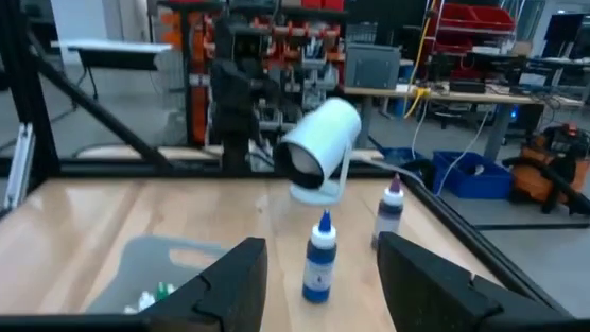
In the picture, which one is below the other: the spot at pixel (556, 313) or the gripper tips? The spot at pixel (556, 313)
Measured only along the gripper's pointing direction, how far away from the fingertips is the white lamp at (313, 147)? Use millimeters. About 416 mm
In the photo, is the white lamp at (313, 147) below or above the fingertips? Above
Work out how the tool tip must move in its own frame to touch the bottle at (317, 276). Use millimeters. Right: 19 mm, down: 172 mm, forward: 226 mm
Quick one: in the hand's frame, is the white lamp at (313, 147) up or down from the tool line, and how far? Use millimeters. Down: 75 mm
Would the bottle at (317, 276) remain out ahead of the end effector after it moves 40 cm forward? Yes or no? No
